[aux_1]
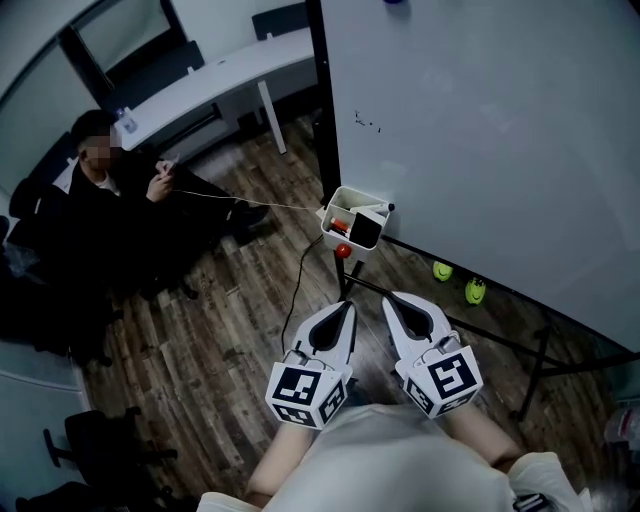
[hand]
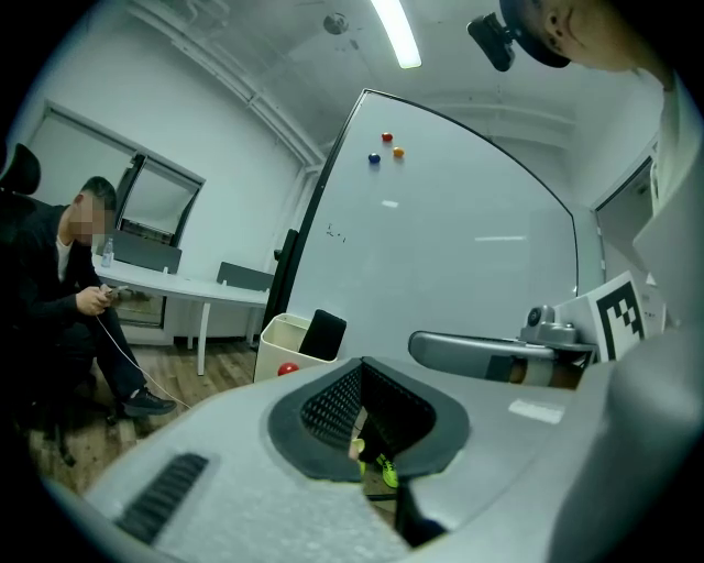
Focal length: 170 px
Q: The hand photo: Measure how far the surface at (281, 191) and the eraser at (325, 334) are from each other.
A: 99.5 in.
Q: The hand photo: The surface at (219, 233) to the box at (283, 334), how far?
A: 79.3 in.
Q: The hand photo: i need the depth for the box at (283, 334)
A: 10.5 in.
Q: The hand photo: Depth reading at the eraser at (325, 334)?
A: 9.4 in.
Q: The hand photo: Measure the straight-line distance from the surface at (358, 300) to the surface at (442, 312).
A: 7.6 in.
